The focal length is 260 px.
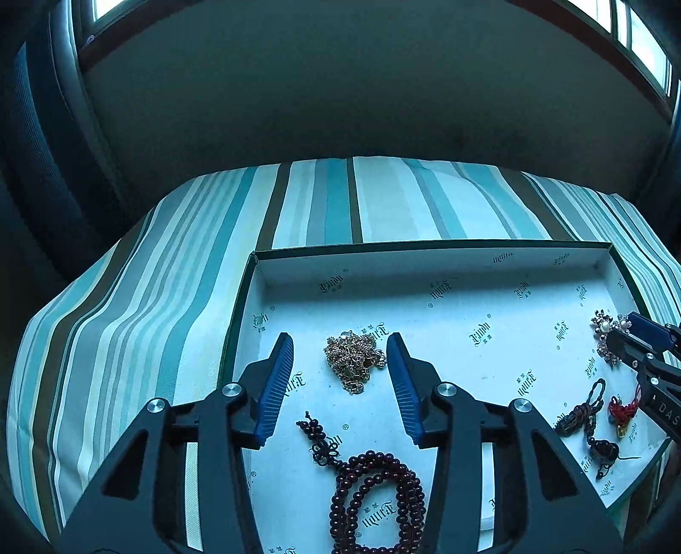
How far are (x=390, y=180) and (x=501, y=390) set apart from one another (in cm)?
23.7

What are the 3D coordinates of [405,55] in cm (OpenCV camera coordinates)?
(12.6, -43.0, 36.3)

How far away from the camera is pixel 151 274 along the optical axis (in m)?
0.225

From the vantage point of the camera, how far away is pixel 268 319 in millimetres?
170

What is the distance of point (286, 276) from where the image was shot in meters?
0.174

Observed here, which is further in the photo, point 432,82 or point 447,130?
point 447,130

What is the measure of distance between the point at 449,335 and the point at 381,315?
4.7 centimetres

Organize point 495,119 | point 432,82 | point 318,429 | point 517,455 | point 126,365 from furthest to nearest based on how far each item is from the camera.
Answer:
1. point 495,119
2. point 432,82
3. point 126,365
4. point 318,429
5. point 517,455

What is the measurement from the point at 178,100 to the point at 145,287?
1.508 ft

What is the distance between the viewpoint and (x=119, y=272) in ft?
0.822

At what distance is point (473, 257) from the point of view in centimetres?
16.7

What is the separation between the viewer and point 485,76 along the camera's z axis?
374 millimetres

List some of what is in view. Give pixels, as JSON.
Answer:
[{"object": "gold chain", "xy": [353, 360]}]

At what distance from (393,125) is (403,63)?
148 millimetres

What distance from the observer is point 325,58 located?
37.1 centimetres

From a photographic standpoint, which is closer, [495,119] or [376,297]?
[376,297]

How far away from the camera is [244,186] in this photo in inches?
12.12

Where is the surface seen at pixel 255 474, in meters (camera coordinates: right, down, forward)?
(-0.047, 0.109, 0.109)
